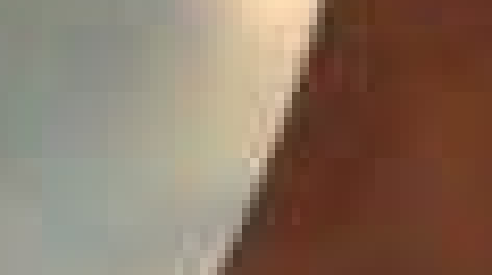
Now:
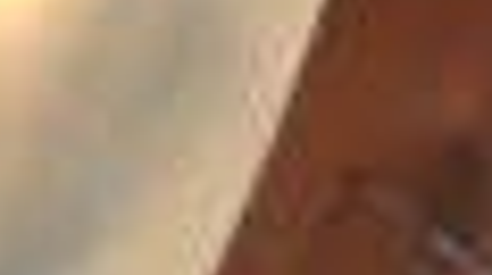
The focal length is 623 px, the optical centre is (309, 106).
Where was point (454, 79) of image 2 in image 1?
out of view
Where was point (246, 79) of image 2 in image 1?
[250, 59]
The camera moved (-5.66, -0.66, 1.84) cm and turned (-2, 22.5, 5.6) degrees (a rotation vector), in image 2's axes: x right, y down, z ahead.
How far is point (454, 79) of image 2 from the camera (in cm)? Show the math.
Match in image 1: out of view, so can't triangulate
Estimated depth ~ 124.1 cm
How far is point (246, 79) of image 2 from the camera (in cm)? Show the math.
Match in image 1: (250, 59)
Lens distortion: small
Corrected for the turn = (250, 59) rotated by (2, -22.5, -5.6) degrees = (-28, 49)
Shift in x = -28 - 246 = -274 px
Pixels from centre = -28 - 309 = -337 px
Depth = (focal length * move right - pixels from centre * move ahead) / shift = (623 * (-5.66) - (-337) * 1.84) / (-274) = (-3526.18 - (-620.08)) / (-274) = -2906.1 / (-274) = 10.6 cm
